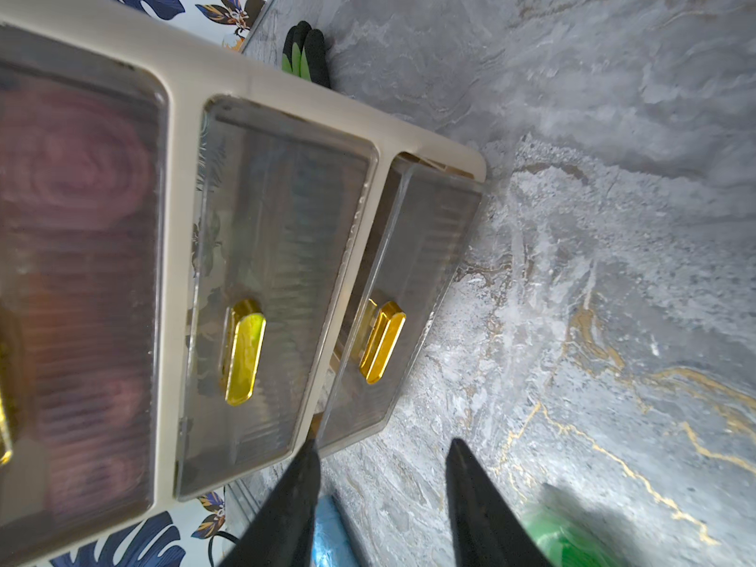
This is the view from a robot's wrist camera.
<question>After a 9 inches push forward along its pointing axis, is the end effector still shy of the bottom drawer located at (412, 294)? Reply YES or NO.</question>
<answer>NO</answer>
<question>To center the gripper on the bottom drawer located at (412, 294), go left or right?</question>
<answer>right</answer>
